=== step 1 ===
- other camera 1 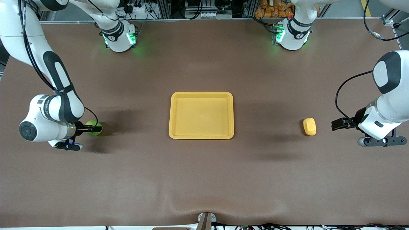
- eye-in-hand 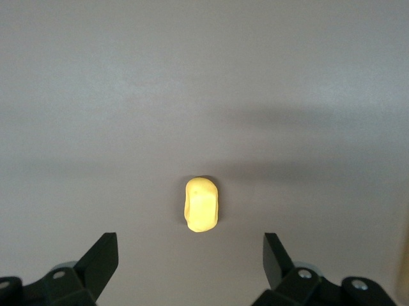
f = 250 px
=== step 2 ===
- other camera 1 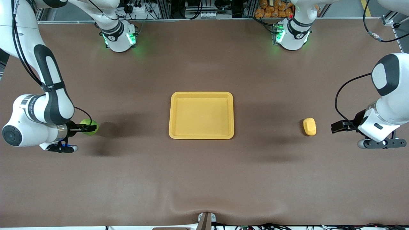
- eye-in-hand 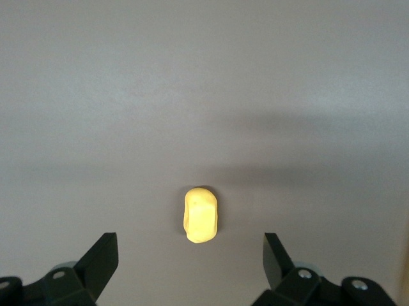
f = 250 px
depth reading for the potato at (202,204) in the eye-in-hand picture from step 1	38.2 cm
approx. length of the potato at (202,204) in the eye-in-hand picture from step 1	9.0 cm
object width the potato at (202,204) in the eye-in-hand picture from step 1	5.3 cm
